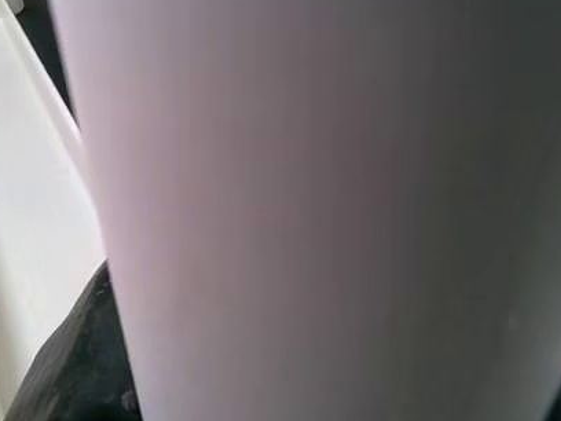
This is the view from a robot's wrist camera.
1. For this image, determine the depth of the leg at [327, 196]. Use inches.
Approx. 2.0 in.
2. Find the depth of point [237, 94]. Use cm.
Approx. 4.7 cm.
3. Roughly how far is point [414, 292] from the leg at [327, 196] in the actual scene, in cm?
Approx. 1.3 cm.
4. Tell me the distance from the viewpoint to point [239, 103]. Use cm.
Approx. 4.7 cm.
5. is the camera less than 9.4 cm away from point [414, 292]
Yes.
